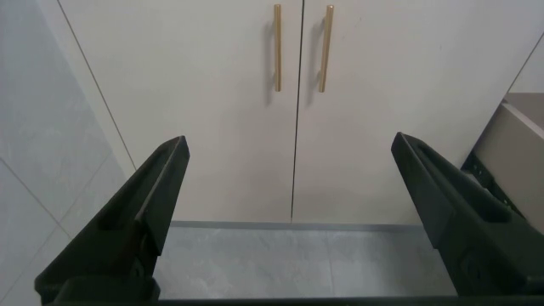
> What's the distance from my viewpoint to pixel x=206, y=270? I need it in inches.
33.3 in
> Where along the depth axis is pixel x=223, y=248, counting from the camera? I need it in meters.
0.899 m
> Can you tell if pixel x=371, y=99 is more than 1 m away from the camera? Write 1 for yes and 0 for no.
0
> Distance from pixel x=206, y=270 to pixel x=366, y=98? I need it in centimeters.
68.0 cm
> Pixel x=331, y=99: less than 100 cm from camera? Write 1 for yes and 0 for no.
1
